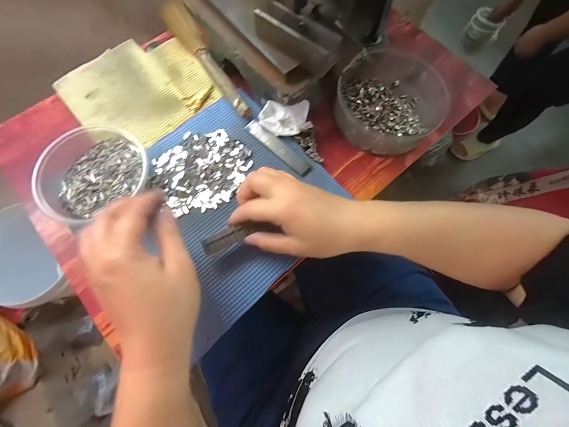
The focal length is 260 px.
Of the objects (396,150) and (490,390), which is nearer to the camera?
(490,390)

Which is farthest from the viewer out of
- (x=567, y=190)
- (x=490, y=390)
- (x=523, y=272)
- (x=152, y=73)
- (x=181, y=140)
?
(x=567, y=190)

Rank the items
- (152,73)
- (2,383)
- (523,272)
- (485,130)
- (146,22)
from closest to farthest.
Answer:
(523,272)
(152,73)
(146,22)
(2,383)
(485,130)

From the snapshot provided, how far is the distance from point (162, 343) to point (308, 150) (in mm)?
260

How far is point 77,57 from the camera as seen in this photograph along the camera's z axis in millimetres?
510

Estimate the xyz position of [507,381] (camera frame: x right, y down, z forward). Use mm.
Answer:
(140, 105, 164)

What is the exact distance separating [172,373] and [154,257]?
0.083 metres

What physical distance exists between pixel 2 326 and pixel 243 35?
887 mm

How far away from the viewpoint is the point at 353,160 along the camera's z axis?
34.4 cm

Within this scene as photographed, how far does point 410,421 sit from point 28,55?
2.459ft

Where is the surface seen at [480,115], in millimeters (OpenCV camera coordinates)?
(920, -461, 1226)

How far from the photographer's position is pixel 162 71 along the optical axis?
0.371 m

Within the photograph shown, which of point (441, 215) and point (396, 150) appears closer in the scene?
point (441, 215)

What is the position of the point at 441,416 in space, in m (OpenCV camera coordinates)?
(0.100, 0.129, 0.166)

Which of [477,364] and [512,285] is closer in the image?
[477,364]

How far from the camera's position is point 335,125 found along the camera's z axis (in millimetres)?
360

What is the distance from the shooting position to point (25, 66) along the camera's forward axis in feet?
1.563

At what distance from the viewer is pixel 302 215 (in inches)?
9.08

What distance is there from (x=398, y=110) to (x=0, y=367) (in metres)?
1.033

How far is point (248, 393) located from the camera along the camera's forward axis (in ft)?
1.255

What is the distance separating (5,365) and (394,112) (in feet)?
3.320

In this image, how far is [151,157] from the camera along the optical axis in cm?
32.6

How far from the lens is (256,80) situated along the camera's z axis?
312 millimetres
